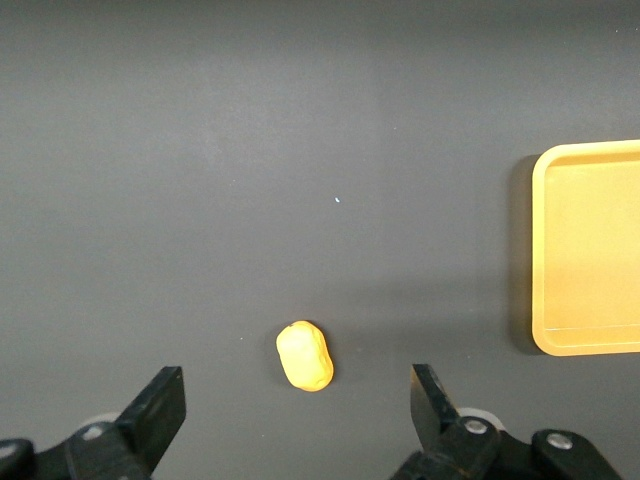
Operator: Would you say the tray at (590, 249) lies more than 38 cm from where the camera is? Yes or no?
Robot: Yes.
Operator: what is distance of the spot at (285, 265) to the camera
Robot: 51.4 cm.
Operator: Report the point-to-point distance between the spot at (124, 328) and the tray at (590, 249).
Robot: 62.9 cm.
